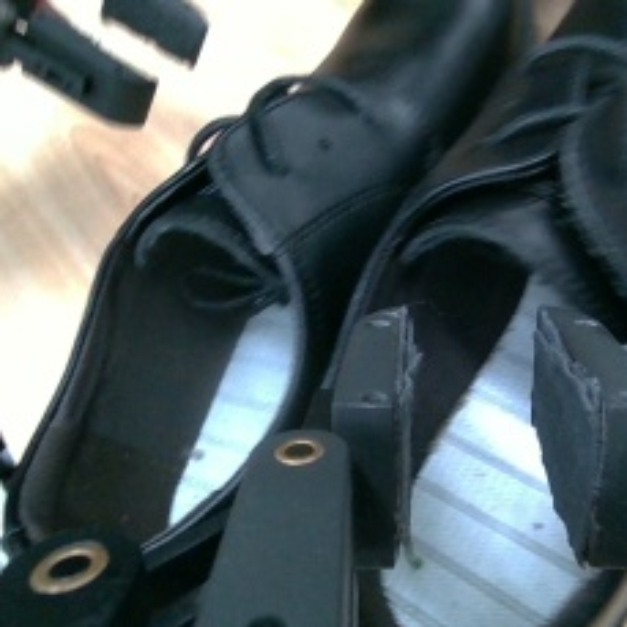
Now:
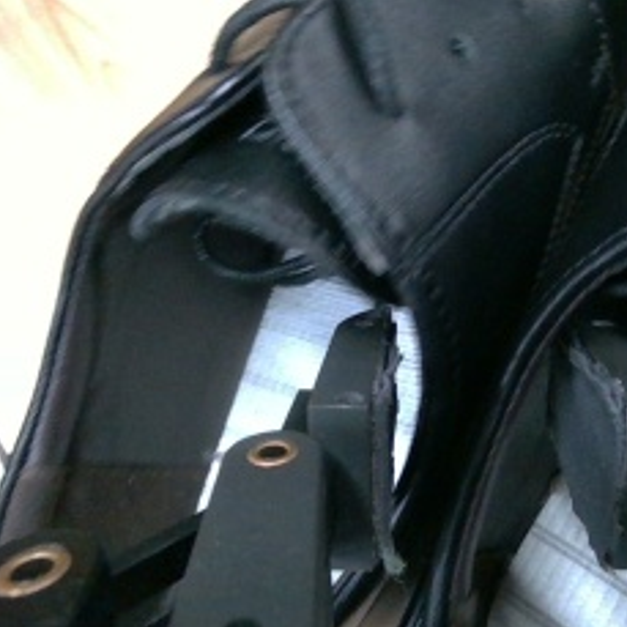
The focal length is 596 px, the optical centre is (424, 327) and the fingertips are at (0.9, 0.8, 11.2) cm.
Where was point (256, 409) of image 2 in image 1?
[224, 419]
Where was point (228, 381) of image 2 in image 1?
[205, 395]
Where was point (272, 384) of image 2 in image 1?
[237, 400]
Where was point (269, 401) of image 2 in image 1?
[235, 413]
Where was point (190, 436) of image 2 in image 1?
[172, 434]
